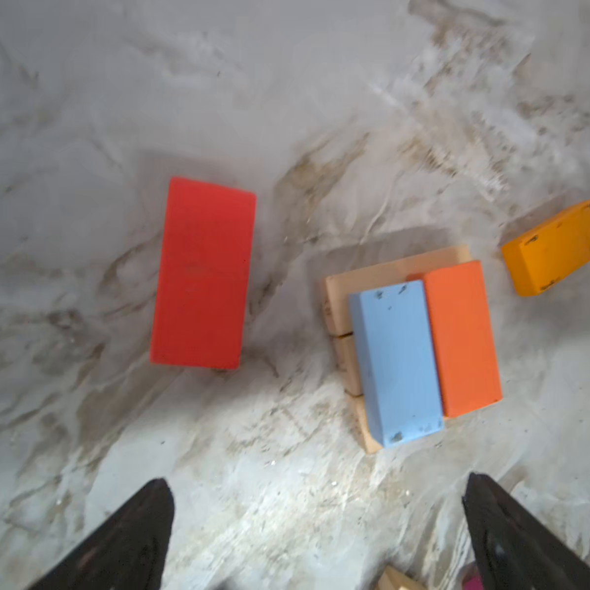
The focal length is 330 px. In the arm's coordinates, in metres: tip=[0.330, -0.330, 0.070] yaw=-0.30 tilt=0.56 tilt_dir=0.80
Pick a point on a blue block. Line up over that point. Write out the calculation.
Blue block: at (387, 312)
Going straight down, the gripper lands at: (282, 432)
Gap right in the picture ≈ 0.038 m
Gap up in the picture ≈ 0.050 m
Picture right, in the arm's axes = (cos(yaw), sin(yaw)) = (cos(-0.30), sin(-0.30)) = (0.955, -0.296)
Picture up, in the arm's axes = (-sin(yaw), cos(yaw)) = (0.296, 0.955)
Move = gap right · picture right + gap up · picture up = 0.038 · (0.955, -0.296) + 0.050 · (0.296, 0.955) = (0.051, 0.037) m
Goal = tip + move = (0.330, -0.330) + (0.051, 0.037) = (0.381, -0.293) m
Distance to move = √(0.051² + 0.037²) = 0.063 m
Already lined up (within 0.02 m)? 0.063 ≥ 0.02, so no
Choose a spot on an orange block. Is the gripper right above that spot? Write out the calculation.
Orange block: at (456, 296)
Going straight down, the gripper lands at: (282, 432)
Gap right in the picture ≈ 0.071 m
Gap up in the picture ≈ 0.057 m
Picture right, in the arm's axes = (cos(yaw), sin(yaw)) = (cos(-0.30), sin(-0.30)) = (0.955, -0.296)
Picture up, in the arm's axes = (-sin(yaw), cos(yaw)) = (0.296, 0.955)
Move = gap right · picture right + gap up · picture up = 0.071 · (0.955, -0.296) + 0.057 · (0.296, 0.955) = (0.085, 0.033) m
Goal = tip + move = (0.330, -0.330) + (0.085, 0.033) = (0.415, -0.297) m
Distance to move = √(0.085² + 0.033²) = 0.091 m
Lined up (within 0.02 m)? 0.091 ≥ 0.02, so no
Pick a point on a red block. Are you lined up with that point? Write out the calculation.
Red block: at (210, 212)
Going straight down, the gripper lands at: (282, 432)
Gap right in the picture ≈ -0.030 m
Gap up in the picture ≈ 0.084 m
Picture right, in the arm's axes = (cos(yaw), sin(yaw)) = (cos(-0.30), sin(-0.30)) = (0.955, -0.296)
Picture up, in the arm's axes = (-sin(yaw), cos(yaw)) = (0.296, 0.955)
Move = gap right · picture right + gap up · picture up = -0.030 · (0.955, -0.296) + 0.084 · (0.296, 0.955) = (-0.004, 0.089) m
Goal = tip + move = (0.330, -0.330) + (-0.004, 0.089) = (0.326, -0.241) m
Distance to move = √((-0.004)² + 0.089²) = 0.089 m
Lined up (within 0.02 m)? 0.089 ≥ 0.02, so no
